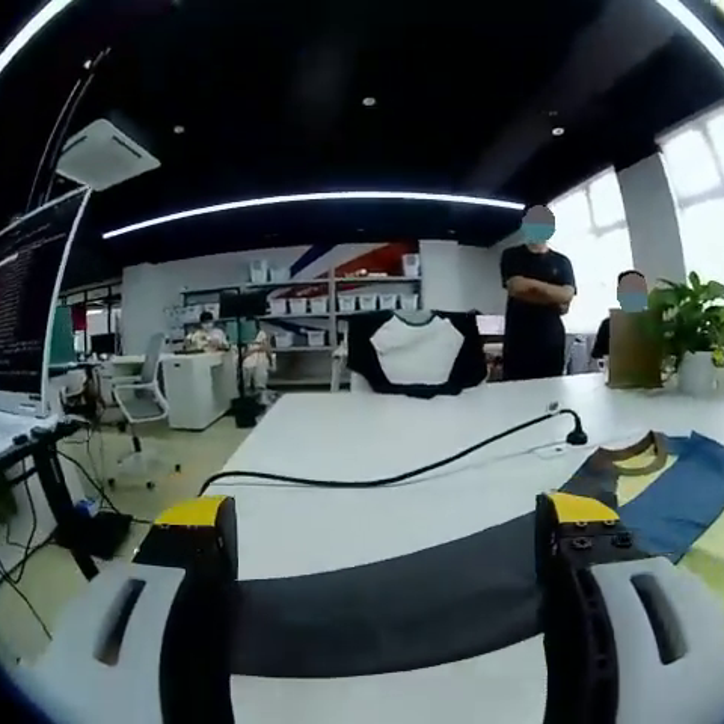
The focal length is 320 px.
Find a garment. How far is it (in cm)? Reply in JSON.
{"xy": [427, 358], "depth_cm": 104.8}
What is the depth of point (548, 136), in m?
2.192
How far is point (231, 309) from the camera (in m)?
3.300
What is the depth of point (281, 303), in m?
4.870
